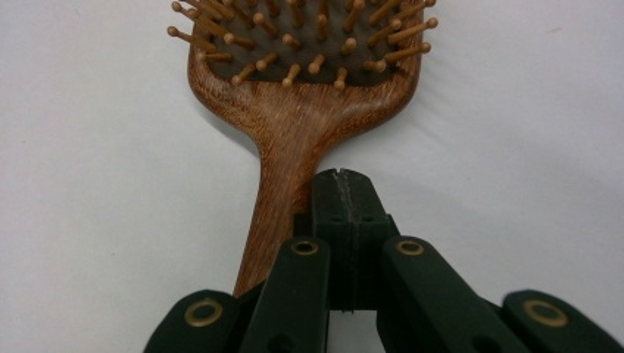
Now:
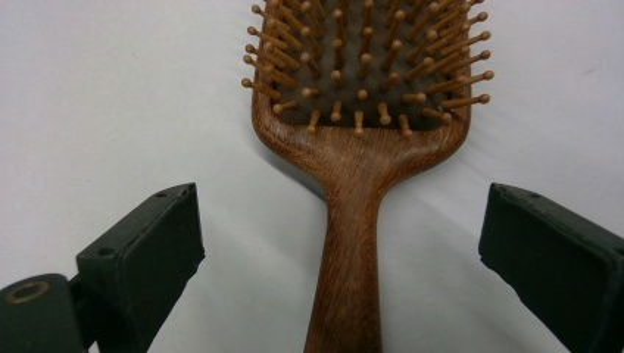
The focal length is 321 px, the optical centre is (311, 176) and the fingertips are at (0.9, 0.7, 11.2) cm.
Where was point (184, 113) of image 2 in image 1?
[126, 73]
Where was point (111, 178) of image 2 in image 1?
[47, 140]
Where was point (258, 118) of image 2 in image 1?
[192, 73]
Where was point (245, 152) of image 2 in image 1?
[186, 112]
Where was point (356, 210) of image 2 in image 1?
[288, 169]
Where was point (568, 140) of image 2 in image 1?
[528, 102]
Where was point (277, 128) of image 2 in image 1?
[211, 83]
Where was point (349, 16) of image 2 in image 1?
out of view
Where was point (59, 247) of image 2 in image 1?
out of view
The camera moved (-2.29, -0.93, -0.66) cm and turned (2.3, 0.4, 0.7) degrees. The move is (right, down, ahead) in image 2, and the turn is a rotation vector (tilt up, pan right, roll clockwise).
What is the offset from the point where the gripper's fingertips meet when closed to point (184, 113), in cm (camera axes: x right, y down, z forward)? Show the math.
In image 1: (126, 73)
Lens distortion: small
Without the rotation = (126, 73) rotated by (-2.3, -0.4, -0.7) degrees = (124, 89)
Parallax in x = 124 - 184 = -60 px
Pixels from centre = 124 - 311 = -187 px
Depth = (focal length × move right - pixels from centre × move ahead) / parallax = (321 × (-2.29) - (-187) × (-0.66)) / (-60) = (-735.09 - 123.42) / (-60) = -858.51 / (-60) = 14.3 cm
Right of the camera = (x - centre x) × depth / focal length = (184 - 311) × 14.3 / 321 = -5.7 cm
Down from the camera = (y - centre y) × depth / focal length = (113 - 176) × 14.3 / 321 = -2.8 cm
Offset = (right, down, depth) - fingertips = (-5.7, -2.8, 14.3) - (0.9, 0.7, 11.2) = (-6.6, -3.5, 3.1) cm
Would closing now pinch that exact spot? no
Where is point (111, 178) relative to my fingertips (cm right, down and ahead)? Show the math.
In image 1: (47, 140)
Lens distortion: small
Without the rotation = (47, 140) rotated by (-2.3, -0.4, -0.7) degrees = (44, 156)
Parallax in x = 44 - 111 = -67 px
Pixels from centre = 44 - 311 = -267 px
Depth = (focal length × move right - pixels from centre × move ahead) / parallax = (321 × (-2.29) - (-267) × (-0.66)) / (-67) = (-735.09 - 176.22) / (-67) = -911.31 / (-67) = 13.6 cm
Right of the camera = (x - centre x) × depth / focal length = (111 - 311) × 13.6 / 321 = -8.5 cm
Down from the camera = (y - centre y) × depth / focal length = (178 - 176) × 13.6 / 321 = 0.1 cm
Offset = (right, down, depth) - fingertips = (-8.5, 0.1, 13.6) - (0.9, 0.7, 11.2) = (-9.4, -0.6, 2.4) cm
Would closing now pinch that exact spot? no
